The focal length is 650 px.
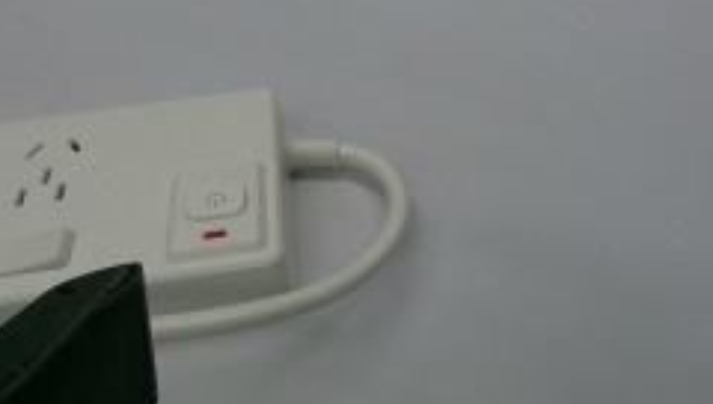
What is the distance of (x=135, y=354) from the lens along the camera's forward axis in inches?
3.49

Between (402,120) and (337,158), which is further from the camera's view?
(402,120)

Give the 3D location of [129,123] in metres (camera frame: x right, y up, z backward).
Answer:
(-0.080, 0.027, -0.235)

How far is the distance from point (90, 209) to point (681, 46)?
0.248 m

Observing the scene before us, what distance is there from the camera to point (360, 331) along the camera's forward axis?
191mm

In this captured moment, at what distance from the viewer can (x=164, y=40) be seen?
0.321 m

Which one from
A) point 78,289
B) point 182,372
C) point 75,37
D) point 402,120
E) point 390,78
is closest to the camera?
point 78,289

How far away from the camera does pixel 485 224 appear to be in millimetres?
217

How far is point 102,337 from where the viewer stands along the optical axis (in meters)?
0.081

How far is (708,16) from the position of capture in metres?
0.295

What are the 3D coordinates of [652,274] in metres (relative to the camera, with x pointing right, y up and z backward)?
(0.092, -0.023, -0.195)

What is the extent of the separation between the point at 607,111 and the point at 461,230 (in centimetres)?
8.7

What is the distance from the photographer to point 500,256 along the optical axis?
0.206 metres

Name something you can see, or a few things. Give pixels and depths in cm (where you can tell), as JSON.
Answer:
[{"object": "power strip", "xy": [16, 236], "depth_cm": 19.9}, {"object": "cable", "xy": [381, 251]}]

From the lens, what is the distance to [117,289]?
0.086 metres

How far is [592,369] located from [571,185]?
7.5cm

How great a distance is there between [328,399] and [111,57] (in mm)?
212

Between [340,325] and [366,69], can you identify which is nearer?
[340,325]
